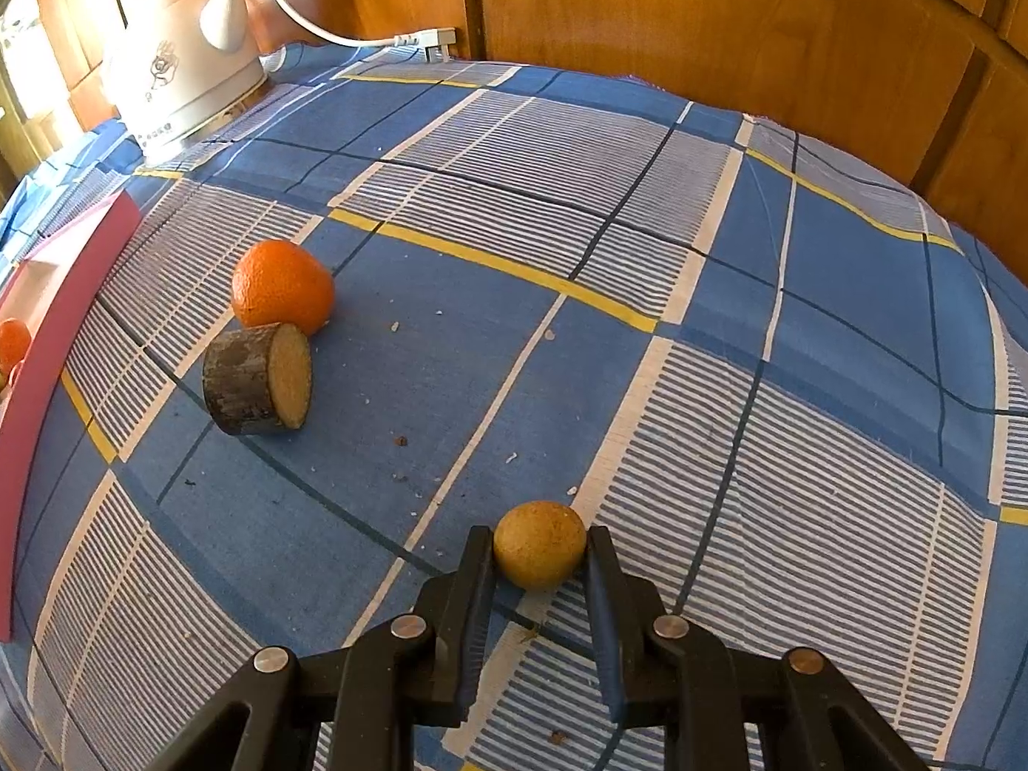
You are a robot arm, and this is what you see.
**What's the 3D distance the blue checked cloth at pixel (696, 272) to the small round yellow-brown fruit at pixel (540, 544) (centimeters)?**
12.7 centimeters

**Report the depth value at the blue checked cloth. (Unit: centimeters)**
17.0 centimeters

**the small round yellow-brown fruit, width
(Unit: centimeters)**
2.3 centimeters

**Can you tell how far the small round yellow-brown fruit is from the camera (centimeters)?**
10.6 centimeters

